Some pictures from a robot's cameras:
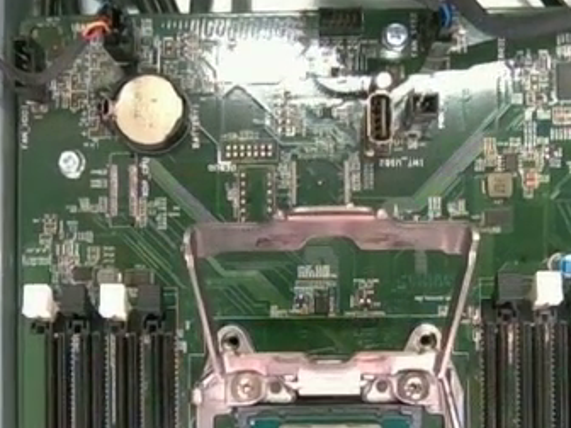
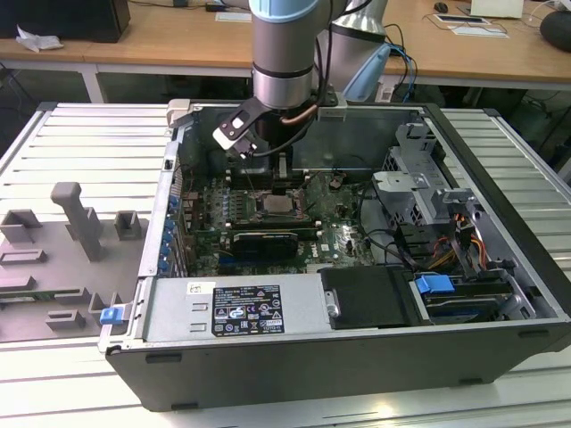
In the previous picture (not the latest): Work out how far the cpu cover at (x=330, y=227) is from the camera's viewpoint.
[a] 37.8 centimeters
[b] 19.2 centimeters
[b]
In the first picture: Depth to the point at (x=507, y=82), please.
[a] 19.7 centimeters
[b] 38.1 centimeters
[a]
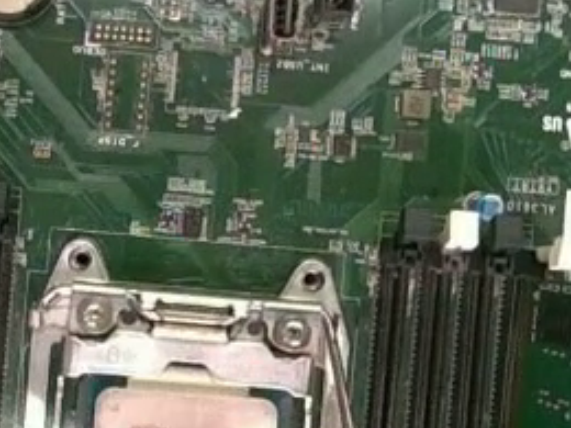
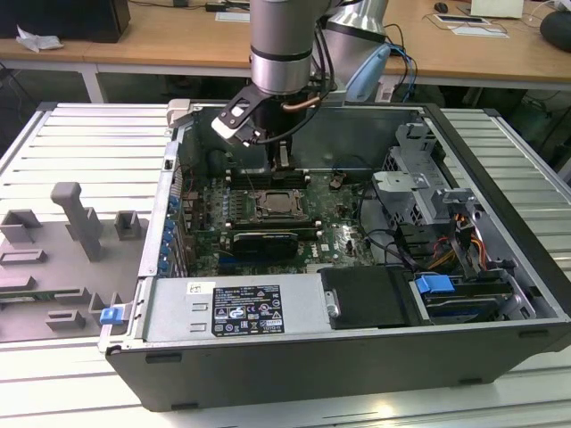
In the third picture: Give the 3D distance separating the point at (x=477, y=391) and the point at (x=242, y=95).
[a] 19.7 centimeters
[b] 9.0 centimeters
[b]
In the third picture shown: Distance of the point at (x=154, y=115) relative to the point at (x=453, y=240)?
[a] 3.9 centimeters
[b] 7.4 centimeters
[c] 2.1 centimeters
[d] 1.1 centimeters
[b]
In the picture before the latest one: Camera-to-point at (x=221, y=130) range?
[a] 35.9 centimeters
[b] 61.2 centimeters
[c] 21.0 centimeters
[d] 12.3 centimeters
[c]
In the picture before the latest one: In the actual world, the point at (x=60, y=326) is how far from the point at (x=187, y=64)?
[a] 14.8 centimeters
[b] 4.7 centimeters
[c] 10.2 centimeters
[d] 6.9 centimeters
[d]
